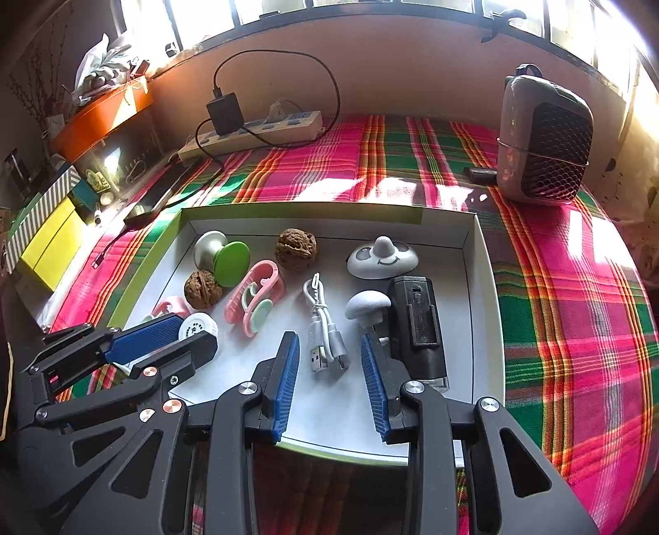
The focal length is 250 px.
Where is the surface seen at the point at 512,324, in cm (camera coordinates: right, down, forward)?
(12.1, 3.1, 13.1)

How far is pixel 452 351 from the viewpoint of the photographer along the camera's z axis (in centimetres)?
12.8

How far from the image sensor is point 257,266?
164mm

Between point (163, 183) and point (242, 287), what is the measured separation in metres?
0.29

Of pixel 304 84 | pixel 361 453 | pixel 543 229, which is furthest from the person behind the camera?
pixel 304 84

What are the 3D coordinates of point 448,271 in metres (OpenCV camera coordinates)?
(0.083, -0.003, 0.160)

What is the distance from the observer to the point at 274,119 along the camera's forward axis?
0.34 m

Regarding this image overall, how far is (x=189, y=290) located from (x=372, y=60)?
0.42 m

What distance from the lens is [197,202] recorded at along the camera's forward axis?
267 mm

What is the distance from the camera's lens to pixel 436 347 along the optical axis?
112mm

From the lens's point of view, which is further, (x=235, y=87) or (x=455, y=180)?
(x=235, y=87)

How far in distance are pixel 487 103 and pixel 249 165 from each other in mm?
410

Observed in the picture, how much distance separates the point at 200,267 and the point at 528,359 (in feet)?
0.77

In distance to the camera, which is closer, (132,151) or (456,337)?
(456,337)

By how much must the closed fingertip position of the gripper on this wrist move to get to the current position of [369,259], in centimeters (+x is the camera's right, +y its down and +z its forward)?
(2.4, -4.7, 2.0)

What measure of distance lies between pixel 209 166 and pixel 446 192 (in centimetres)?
33.7

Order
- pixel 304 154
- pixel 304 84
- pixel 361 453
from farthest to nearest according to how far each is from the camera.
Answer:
pixel 304 84, pixel 304 154, pixel 361 453

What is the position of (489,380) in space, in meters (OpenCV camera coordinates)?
(0.078, 0.050, 0.096)

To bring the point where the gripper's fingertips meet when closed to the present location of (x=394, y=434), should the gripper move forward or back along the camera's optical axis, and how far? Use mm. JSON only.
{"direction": "back", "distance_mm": 65}

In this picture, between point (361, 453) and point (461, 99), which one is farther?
point (461, 99)

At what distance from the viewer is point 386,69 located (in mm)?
305

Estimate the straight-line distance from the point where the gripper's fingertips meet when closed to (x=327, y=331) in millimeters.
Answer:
8

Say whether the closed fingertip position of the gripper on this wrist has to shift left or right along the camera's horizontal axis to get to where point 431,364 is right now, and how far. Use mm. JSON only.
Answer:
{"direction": "right", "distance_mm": 47}

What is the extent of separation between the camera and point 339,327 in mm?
149

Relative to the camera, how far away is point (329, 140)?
1.045 feet

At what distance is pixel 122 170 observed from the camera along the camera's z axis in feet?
1.18

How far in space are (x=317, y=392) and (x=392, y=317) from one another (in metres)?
0.06
